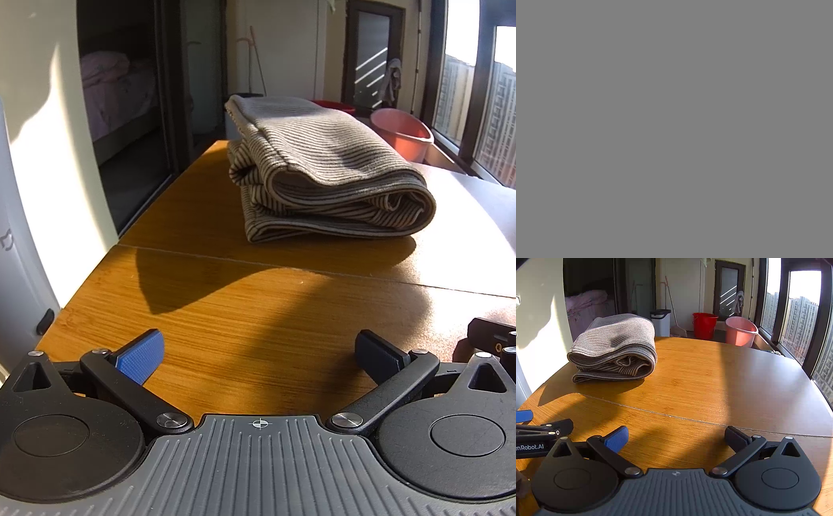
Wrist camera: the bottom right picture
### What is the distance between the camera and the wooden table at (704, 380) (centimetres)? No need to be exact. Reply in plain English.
The camera sees the wooden table at (704, 380) at a depth of 23 centimetres.

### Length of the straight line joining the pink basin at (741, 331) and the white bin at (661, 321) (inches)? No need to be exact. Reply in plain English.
The pink basin at (741, 331) and the white bin at (661, 321) are 36 inches apart.

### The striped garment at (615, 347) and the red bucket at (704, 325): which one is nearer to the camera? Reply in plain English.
Between the red bucket at (704, 325) and the striped garment at (615, 347), the nearer to the camera turns out to be the striped garment.

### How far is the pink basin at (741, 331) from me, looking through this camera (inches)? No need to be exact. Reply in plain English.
In this image, the depth of the pink basin at (741, 331) is roughly 56 inches.

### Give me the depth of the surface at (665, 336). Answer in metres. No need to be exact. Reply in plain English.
In camera coordinates, the surface at (665, 336) has a depth of 1.74 metres.

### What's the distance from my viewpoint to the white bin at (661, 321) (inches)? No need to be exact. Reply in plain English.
The white bin at (661, 321) is at a depth of 61 inches.

